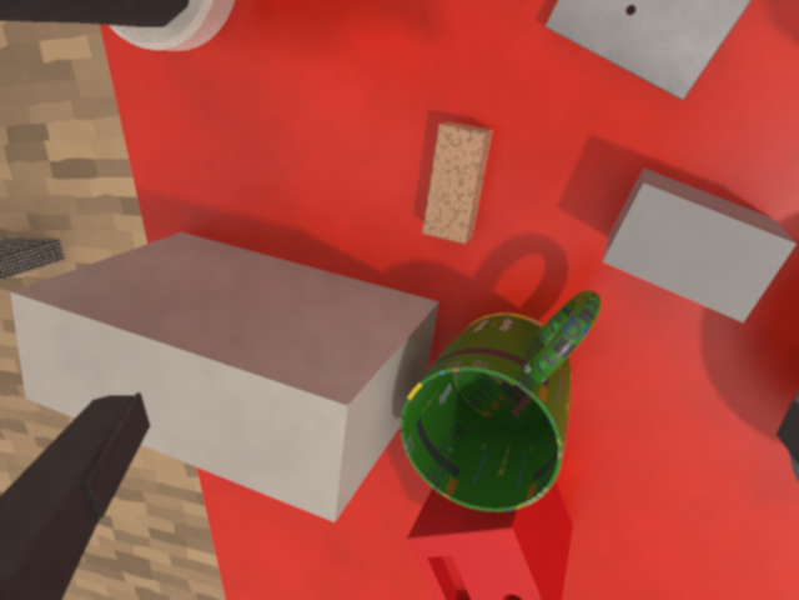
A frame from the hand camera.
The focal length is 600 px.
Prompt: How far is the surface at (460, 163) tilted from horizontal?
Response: About 0°

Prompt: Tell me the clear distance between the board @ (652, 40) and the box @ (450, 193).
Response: About 49 mm

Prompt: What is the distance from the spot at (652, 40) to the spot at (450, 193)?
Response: About 105 mm

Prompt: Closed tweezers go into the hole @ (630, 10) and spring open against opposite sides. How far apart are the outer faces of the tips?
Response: About 4 mm

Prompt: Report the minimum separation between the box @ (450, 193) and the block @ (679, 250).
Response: About 64 mm

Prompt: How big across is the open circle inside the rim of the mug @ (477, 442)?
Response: About 69 mm

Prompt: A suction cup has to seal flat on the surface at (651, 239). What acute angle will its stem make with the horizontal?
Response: About 90°

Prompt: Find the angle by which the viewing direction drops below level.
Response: About 61°

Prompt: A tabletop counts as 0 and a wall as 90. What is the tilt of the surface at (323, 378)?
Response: About 90°

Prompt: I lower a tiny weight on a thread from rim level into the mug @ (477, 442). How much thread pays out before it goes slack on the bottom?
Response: About 70 mm

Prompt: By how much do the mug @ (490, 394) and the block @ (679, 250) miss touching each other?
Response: About 15 mm

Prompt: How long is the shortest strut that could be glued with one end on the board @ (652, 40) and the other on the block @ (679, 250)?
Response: About 31 mm

